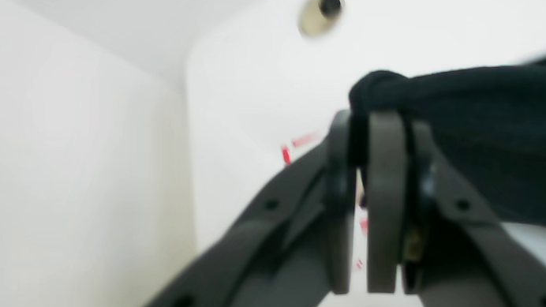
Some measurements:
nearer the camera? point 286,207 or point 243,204 point 286,207
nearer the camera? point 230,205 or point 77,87 point 230,205
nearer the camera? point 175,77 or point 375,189 point 375,189
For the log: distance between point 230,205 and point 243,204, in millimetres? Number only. 19
